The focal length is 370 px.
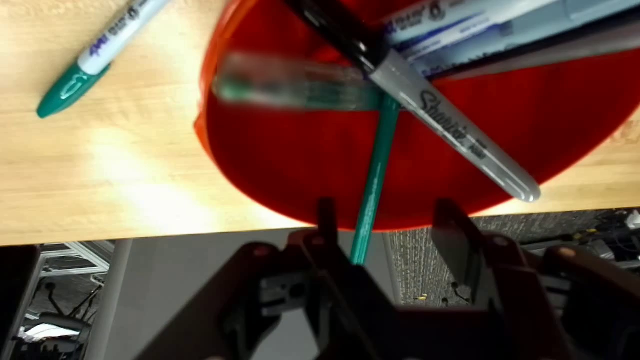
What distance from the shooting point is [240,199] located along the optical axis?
1.021 ft

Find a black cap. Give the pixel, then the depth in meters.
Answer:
[348,35], 0.101 meters

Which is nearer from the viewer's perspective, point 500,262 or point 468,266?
point 500,262

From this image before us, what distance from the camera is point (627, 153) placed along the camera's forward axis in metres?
0.286

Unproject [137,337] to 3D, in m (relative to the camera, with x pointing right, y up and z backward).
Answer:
(-0.452, -0.388, -0.907)

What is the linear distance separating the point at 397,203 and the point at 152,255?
3.348ft

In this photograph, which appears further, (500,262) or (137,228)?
(137,228)

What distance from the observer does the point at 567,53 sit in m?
0.096

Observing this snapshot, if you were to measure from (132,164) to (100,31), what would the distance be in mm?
112

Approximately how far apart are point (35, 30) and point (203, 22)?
0.253 feet

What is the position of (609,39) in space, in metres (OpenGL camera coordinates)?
(0.069, 0.034, -0.088)

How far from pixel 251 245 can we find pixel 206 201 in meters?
0.210

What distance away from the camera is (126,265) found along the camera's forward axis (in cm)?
101.2

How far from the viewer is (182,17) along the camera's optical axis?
6.71 inches

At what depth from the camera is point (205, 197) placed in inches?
12.07

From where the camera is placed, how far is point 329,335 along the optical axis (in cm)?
10.3

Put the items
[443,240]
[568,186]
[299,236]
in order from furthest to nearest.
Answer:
[568,186], [443,240], [299,236]

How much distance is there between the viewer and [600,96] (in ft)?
0.397
